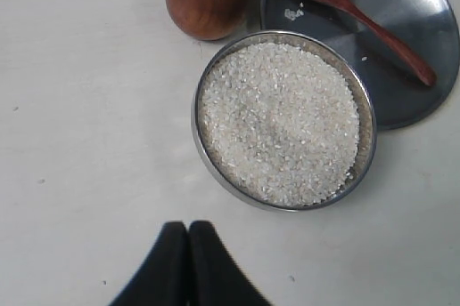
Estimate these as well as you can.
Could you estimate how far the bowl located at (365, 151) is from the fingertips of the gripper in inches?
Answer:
about 9.6 in
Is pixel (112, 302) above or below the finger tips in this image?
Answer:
below
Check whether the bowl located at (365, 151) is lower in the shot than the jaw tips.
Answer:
no
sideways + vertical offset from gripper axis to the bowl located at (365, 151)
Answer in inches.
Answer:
right 5.2 in, down 2.0 in
